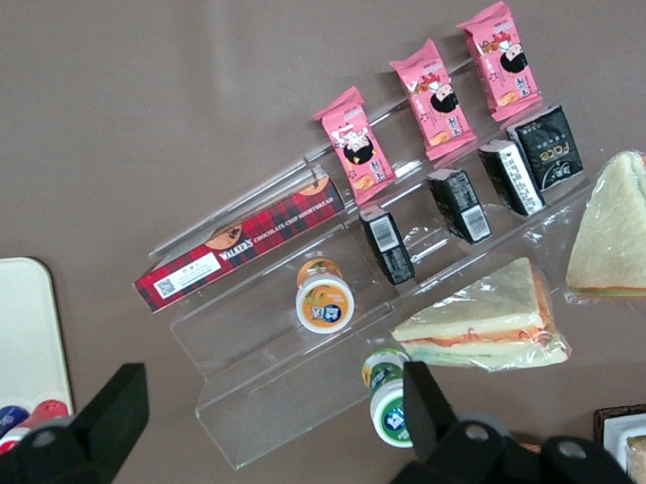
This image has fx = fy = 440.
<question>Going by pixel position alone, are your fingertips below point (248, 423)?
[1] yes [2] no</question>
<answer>[2]</answer>
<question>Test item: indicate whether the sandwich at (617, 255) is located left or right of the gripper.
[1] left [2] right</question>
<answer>[2]</answer>
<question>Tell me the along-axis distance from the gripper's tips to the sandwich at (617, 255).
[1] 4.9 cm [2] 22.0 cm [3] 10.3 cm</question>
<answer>[2]</answer>
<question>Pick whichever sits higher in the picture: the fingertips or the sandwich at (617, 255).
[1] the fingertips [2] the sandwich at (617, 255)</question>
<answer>[2]</answer>
